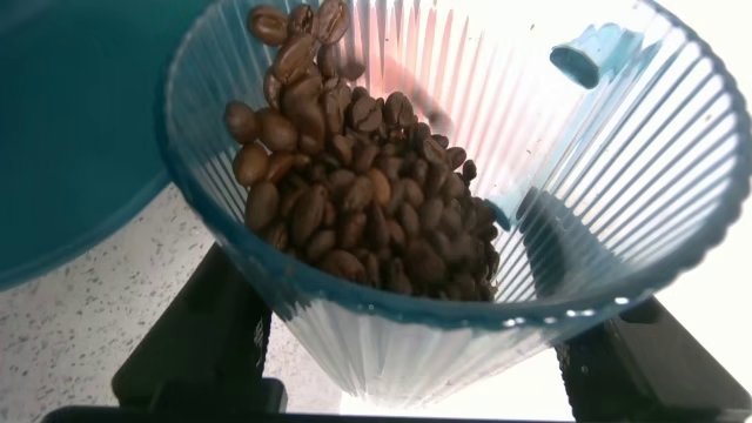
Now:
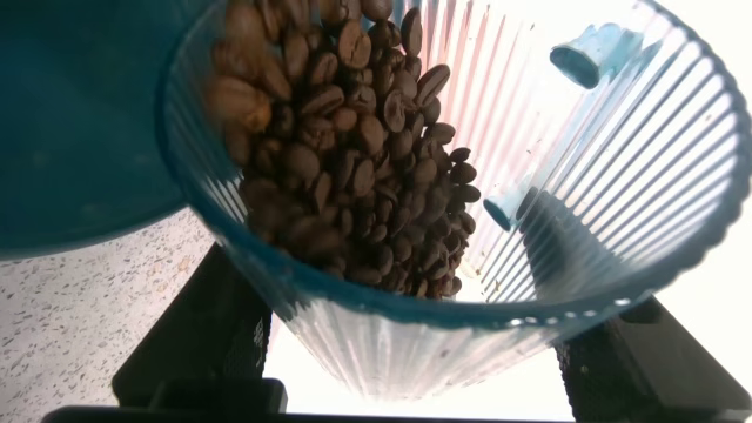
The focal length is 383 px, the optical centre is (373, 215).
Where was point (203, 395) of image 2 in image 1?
on the gripper
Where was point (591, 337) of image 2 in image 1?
on the gripper
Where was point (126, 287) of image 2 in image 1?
hidden
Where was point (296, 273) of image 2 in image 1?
on the gripper
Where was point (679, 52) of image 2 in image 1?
on the gripper
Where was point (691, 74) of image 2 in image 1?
on the gripper
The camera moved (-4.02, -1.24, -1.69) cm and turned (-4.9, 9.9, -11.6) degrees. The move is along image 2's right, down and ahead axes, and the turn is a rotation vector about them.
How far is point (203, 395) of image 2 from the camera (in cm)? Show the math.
Match in image 1: it moves with the camera, so can't triangulate
Depth by eye ≈ 6.2 cm
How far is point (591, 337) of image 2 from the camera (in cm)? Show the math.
Match in image 1: it moves with the camera, so can't triangulate
Depth by eye ≈ 8.3 cm
